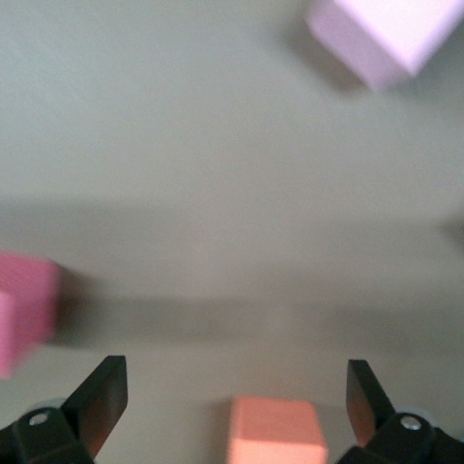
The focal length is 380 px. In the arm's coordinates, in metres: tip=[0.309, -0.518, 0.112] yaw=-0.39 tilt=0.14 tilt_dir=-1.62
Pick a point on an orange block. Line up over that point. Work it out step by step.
Orange block: pixel (275, 433)
Spot straight below the gripper: (239, 283)
Gap right in the image ≈ 0.022 m
Gap up in the image ≈ -0.096 m
Image right, in the arm's axes = (cos(yaw), sin(yaw)) = (cos(-0.39), sin(-0.39)) = (0.925, -0.380)
Image up, in the arm's axes = (-sin(yaw), cos(yaw)) = (0.380, 0.925)
Move = gap right × image right + gap up × image up = 0.022 × (0.925, -0.380) + (-0.096) × (0.380, 0.925) = (-0.016, -0.097) m
New position = tip + move = (0.309, -0.518) + (-0.016, -0.097) = (0.293, -0.615) m
Distance to move = √((-0.016)² + (-0.097)²) = 0.098 m
Lined up already (within 0.02 m)? 0.098 ≥ 0.02, so no
